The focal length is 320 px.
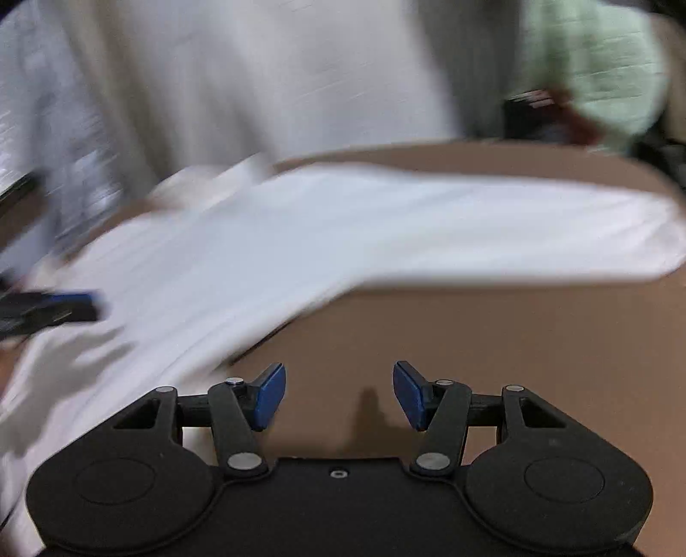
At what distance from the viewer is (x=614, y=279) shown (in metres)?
0.169

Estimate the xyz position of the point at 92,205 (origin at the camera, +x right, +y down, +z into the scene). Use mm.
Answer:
(-910, -360, 885)

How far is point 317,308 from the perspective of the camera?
236 millimetres

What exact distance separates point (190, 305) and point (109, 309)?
14.2 centimetres

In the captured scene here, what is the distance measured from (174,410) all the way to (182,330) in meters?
0.190

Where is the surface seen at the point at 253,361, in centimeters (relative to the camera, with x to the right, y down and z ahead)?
(-5.9, 4.1, 21.6)

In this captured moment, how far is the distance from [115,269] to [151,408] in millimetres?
407

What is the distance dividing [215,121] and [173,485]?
37.21 inches

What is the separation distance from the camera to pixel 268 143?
0.730 m

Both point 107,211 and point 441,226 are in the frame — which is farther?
point 107,211

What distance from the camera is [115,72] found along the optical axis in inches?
29.79

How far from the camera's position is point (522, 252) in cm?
21.6

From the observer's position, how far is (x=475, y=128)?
75.9 centimetres

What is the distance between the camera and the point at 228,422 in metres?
0.073

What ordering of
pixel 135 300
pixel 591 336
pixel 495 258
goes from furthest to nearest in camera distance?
pixel 135 300, pixel 495 258, pixel 591 336

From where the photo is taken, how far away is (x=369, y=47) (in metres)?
0.581

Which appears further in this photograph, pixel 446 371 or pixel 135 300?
pixel 135 300

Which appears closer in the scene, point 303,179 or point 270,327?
point 270,327

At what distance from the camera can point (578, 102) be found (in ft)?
1.861

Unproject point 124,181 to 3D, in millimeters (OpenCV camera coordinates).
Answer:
(-836, -477, 981)

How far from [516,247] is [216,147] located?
34.32 inches

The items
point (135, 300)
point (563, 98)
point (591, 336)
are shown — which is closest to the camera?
point (591, 336)

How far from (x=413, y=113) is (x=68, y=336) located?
0.813 m
